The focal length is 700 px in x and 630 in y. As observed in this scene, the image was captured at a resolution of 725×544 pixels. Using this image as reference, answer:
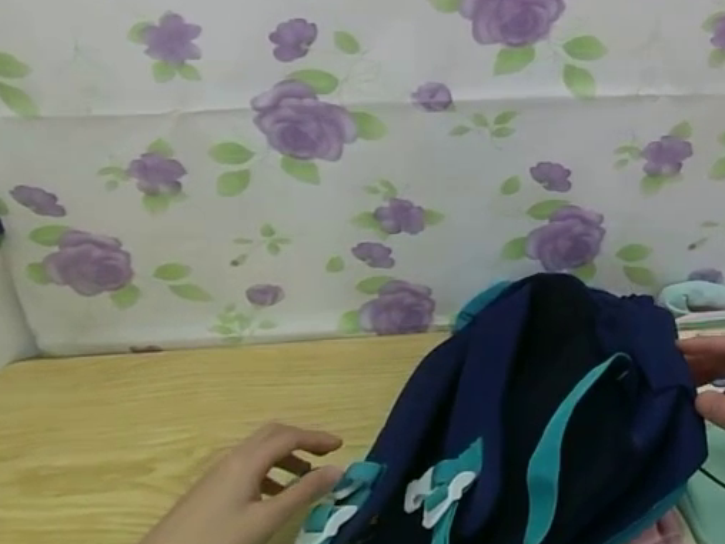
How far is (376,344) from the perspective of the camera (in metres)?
0.772

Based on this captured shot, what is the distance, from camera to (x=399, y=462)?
543 millimetres

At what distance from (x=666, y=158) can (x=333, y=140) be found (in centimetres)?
30.6

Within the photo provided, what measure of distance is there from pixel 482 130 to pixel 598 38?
0.444 ft

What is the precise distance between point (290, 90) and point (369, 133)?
0.250ft

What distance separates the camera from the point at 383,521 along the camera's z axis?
53.2 centimetres

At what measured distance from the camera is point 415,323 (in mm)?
773

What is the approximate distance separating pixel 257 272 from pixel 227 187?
112 millimetres

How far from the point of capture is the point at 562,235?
2.230ft

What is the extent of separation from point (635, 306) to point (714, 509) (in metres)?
0.171

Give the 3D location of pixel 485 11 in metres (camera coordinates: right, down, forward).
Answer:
(0.096, -0.233, 0.542)

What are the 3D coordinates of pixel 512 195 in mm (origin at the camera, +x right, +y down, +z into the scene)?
(140, -80, 655)

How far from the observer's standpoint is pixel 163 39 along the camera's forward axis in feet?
1.894

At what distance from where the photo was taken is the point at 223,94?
61.0 centimetres

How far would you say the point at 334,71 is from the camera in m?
0.592

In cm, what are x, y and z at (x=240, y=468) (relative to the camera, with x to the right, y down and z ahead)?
(-7.4, 13.9, 50.1)

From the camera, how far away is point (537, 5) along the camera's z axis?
53.3 centimetres
